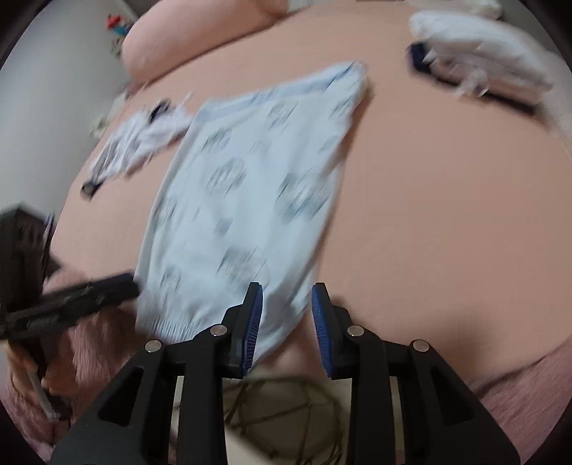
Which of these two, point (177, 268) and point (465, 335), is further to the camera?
point (177, 268)

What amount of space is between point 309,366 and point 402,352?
7.2 cm

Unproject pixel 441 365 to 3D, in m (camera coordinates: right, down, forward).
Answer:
(0.051, 0.041, 0.051)

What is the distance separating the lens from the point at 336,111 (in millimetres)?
179

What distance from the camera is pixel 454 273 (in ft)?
0.360

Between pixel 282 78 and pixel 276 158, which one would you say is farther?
pixel 282 78

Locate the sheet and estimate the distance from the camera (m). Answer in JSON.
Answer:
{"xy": [447, 215], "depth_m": 0.125}

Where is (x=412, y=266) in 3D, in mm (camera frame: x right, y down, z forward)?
(79, 17, 122)

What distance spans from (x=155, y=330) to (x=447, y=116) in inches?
13.40

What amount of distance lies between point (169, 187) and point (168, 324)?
15.4 cm

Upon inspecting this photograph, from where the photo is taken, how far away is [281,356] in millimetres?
127

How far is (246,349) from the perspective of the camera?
0.229 ft

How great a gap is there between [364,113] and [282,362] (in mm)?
227

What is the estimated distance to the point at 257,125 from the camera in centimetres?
21.4

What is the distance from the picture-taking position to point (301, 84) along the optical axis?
219mm

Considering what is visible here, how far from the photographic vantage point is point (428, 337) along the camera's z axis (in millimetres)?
102

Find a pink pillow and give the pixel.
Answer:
(186, 39)

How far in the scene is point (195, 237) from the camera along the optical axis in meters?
0.177
